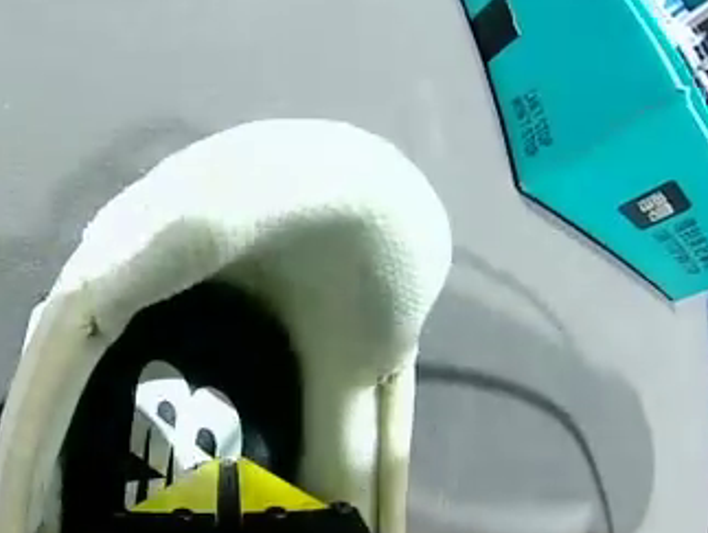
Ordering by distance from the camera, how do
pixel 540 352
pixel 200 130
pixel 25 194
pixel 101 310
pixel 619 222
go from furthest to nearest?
pixel 619 222
pixel 540 352
pixel 200 130
pixel 25 194
pixel 101 310

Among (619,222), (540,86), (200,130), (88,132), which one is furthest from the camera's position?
(619,222)

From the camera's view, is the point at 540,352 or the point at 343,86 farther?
the point at 540,352

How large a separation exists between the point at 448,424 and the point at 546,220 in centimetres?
18.5

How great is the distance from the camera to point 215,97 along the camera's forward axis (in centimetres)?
19.6

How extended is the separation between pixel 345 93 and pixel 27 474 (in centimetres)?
23.5

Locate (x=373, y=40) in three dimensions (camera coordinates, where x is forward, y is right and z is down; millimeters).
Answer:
(281, 20, -146)

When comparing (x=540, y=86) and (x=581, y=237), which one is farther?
(x=581, y=237)

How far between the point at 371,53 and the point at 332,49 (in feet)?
0.102

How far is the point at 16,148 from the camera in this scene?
0.138 m

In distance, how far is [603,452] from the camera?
0.296m

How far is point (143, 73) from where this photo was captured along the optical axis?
0.589 ft

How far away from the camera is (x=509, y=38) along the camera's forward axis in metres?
0.333

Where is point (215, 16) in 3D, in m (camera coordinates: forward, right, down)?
(0.215, -0.065, -0.135)

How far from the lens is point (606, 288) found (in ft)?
1.180

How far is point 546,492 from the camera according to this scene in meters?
0.245

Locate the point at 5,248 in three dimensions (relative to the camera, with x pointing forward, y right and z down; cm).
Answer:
(12.6, -11.7, -0.8)

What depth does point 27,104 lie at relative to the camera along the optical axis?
0.476 feet

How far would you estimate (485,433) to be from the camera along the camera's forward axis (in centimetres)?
22.5

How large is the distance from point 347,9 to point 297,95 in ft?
0.346

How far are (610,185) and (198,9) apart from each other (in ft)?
0.935

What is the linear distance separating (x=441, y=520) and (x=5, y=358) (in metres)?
0.197
